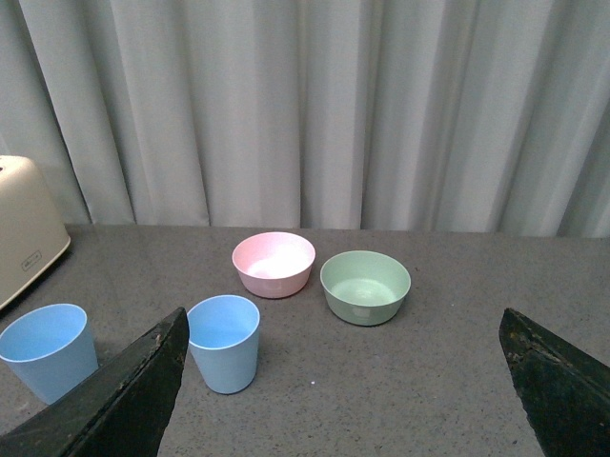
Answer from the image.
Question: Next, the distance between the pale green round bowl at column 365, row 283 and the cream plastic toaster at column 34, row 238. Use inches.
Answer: around 19.2 in

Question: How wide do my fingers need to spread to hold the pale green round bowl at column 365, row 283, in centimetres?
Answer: around 11.5 cm

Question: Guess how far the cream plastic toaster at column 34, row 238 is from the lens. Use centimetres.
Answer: around 54.9 cm

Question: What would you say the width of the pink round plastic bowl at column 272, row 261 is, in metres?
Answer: around 0.113 m

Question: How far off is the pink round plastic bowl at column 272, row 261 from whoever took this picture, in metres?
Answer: around 0.603 m

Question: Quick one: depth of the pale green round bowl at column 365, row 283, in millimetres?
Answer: around 554 mm

